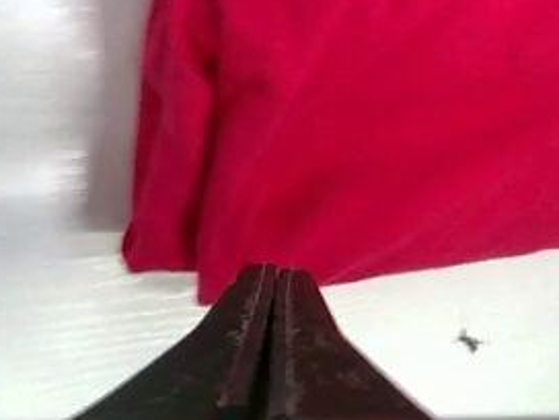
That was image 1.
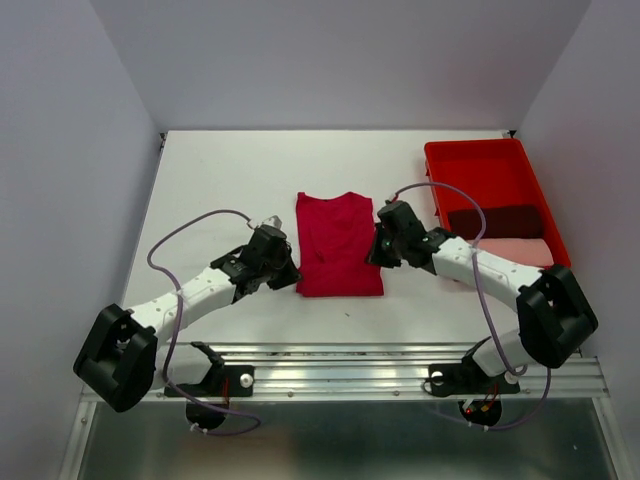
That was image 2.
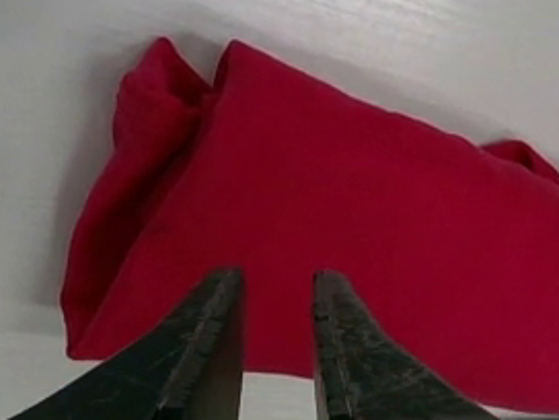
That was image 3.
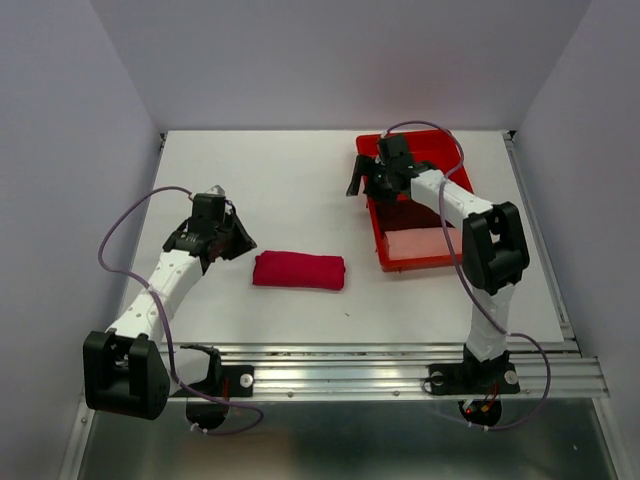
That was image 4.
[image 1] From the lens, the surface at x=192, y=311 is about 4.6 inches away.
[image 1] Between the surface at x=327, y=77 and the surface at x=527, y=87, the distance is 2.2 inches.
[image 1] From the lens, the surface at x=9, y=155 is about 7.0 inches away.
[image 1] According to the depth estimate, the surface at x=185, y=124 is 6.6 inches from the camera.
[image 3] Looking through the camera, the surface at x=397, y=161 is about 9.4 inches away.
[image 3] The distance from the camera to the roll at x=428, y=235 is 9.8 inches.
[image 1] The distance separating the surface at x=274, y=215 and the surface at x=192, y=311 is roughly 2.7 inches.
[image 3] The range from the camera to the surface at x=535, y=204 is 10.4 inches.
